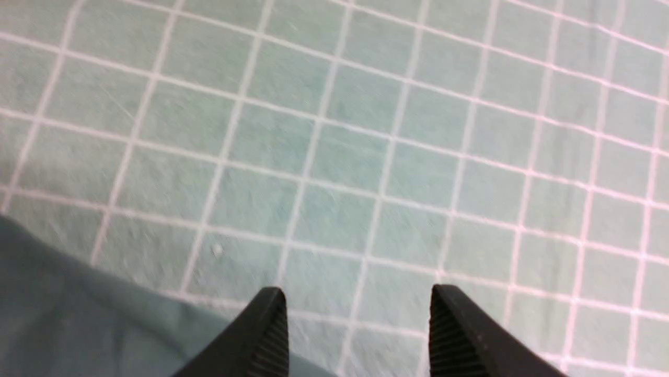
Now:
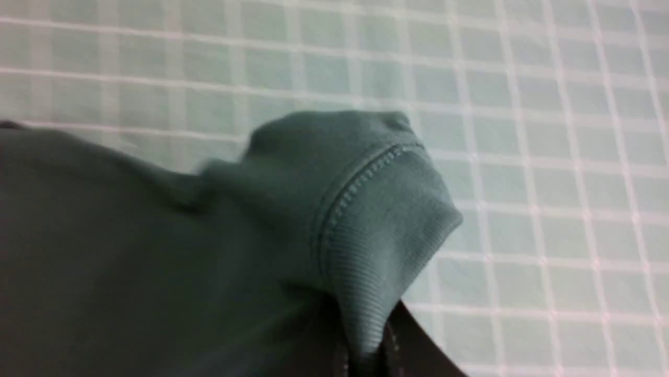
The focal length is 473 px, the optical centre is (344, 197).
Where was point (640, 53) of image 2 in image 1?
out of view
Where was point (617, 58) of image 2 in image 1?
out of view
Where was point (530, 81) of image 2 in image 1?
out of view
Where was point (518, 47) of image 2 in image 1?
out of view
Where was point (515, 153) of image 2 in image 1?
out of view
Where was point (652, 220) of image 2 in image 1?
out of view
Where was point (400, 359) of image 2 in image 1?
on the gripper
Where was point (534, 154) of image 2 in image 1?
out of view
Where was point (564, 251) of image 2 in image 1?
out of view
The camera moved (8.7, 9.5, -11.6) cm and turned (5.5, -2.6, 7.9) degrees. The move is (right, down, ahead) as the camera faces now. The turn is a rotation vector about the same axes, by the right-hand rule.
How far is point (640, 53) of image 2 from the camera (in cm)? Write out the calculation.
In image 1: out of view, so can't triangulate
Depth ≈ 38.5 cm
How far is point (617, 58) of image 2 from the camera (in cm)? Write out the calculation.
In image 1: out of view, so can't triangulate
Depth ≈ 38.0 cm
